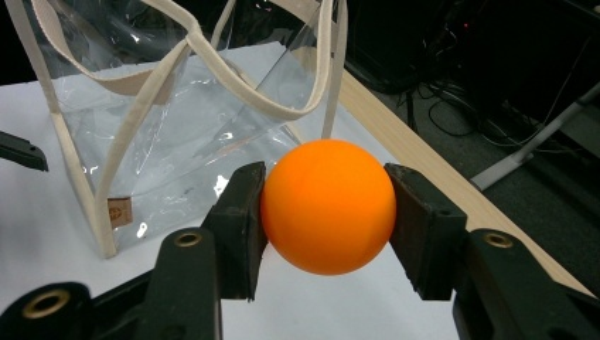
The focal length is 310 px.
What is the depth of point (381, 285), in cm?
30.5
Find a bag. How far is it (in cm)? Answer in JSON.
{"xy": [146, 71], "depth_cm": 21.4}
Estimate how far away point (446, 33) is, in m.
1.654
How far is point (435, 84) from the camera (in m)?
1.787
